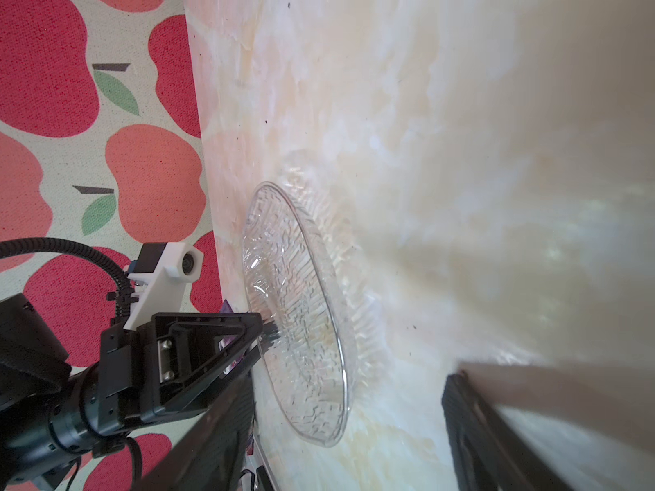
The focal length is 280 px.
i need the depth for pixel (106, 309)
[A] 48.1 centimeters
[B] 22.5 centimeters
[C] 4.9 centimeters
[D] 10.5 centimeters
A
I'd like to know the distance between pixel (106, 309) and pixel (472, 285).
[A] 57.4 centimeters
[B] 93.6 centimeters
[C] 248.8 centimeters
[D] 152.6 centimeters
A
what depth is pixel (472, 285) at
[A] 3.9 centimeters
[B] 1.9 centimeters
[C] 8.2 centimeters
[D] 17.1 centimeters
C
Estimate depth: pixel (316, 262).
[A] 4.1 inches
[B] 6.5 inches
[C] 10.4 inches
B
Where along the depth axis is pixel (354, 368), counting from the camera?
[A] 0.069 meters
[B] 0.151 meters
B
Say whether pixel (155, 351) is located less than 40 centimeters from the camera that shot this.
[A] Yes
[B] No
A
